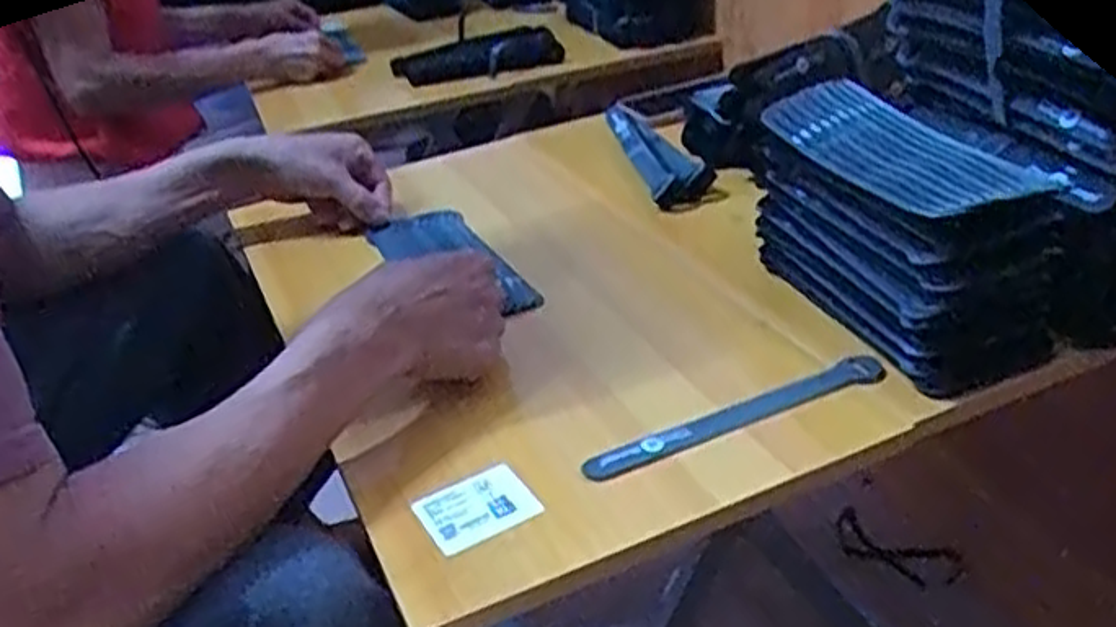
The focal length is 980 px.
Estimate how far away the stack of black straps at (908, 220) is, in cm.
64.0
